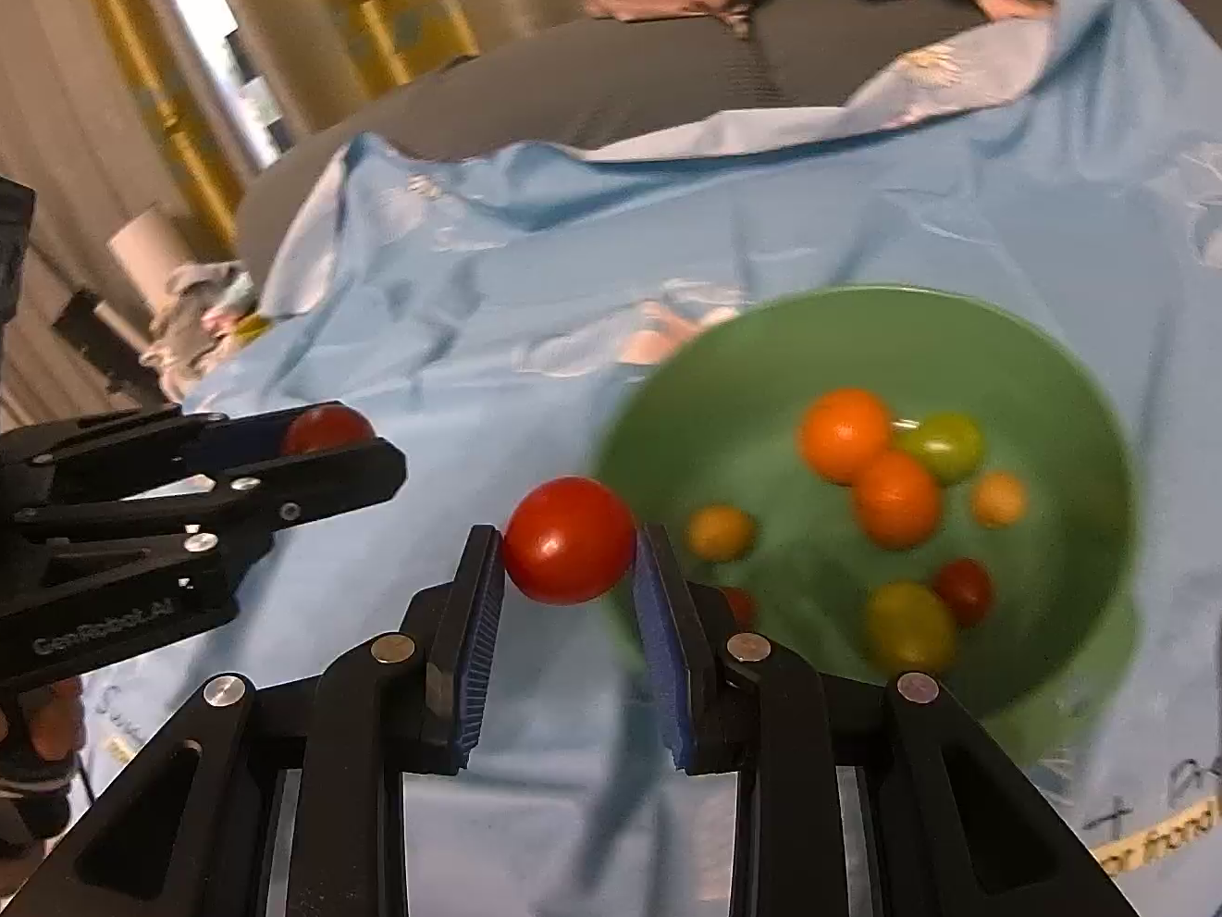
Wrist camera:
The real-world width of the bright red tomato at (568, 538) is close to three centimetres.
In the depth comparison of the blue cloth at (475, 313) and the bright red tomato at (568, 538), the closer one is the bright red tomato.
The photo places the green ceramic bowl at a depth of twenty-six centimetres.
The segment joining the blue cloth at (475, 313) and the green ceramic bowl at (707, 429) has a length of thirty centimetres.
